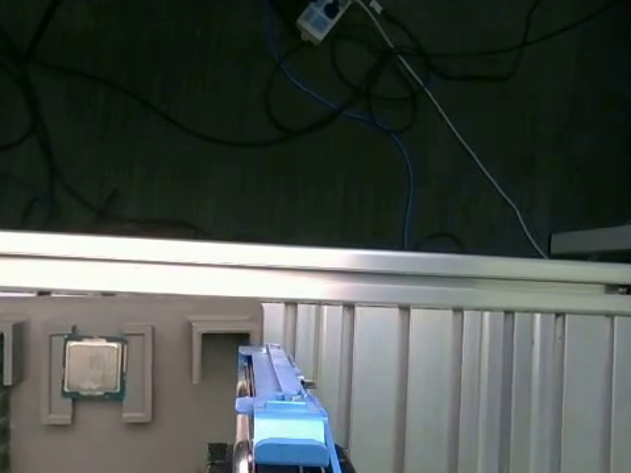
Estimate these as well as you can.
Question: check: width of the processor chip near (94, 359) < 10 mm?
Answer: No

